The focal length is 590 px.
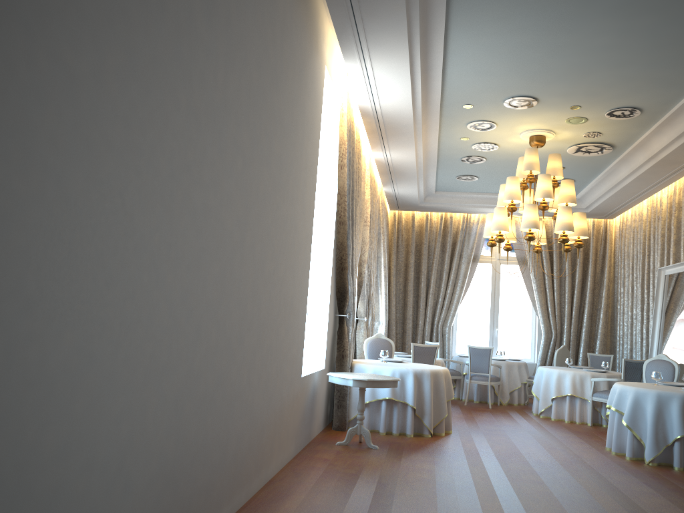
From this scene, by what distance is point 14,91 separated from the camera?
1.72 meters

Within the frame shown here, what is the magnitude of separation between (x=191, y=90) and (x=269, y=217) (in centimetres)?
163

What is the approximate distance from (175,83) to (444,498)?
3.72 m

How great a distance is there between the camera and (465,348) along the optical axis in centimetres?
1994

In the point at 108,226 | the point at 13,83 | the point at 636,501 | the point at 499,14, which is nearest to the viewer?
the point at 13,83

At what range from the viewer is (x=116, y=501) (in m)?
2.43

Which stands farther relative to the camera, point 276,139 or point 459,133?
point 459,133

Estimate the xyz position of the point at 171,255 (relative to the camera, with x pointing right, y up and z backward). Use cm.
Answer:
(-81, 0, -282)

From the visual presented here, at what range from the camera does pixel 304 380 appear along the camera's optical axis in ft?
20.1

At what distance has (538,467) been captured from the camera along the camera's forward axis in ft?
20.0

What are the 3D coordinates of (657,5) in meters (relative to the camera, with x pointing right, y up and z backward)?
(2.80, 2.23, -5.26)

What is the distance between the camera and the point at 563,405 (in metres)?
9.82

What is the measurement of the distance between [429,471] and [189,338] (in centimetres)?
338

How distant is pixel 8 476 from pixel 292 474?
3.61 meters

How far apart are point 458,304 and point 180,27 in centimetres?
1124

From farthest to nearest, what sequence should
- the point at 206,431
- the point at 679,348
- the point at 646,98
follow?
the point at 679,348
the point at 646,98
the point at 206,431

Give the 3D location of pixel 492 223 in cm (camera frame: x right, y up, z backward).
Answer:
(213, 47, -838)

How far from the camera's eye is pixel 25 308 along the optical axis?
1.81 m

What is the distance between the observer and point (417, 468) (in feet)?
18.6

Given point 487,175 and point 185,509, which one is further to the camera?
point 487,175

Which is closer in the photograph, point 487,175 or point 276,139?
point 276,139

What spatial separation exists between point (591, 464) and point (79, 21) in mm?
6479

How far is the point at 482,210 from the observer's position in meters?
13.1
